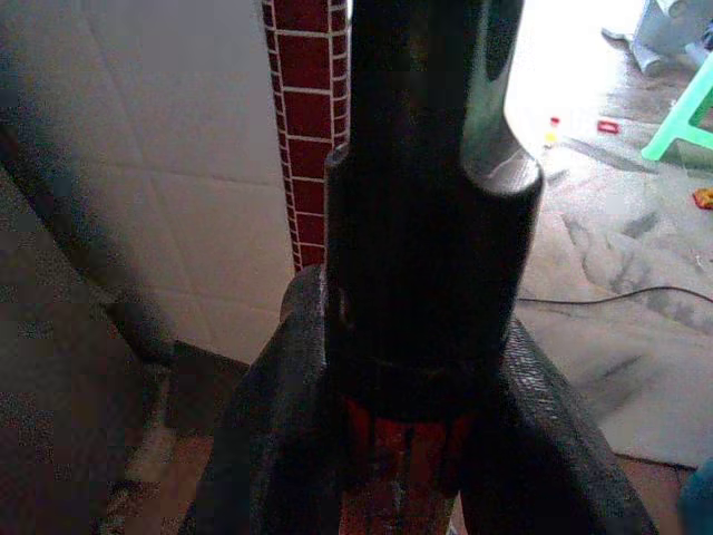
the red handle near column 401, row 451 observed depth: 6.3 cm
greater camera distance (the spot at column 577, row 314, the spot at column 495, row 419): The spot at column 577, row 314
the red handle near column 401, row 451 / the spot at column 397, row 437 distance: 0.3 cm
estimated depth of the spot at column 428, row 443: 6.2 cm
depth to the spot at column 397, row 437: 6.2 cm
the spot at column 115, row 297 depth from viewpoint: 75.6 cm
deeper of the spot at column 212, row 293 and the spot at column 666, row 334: The spot at column 666, row 334
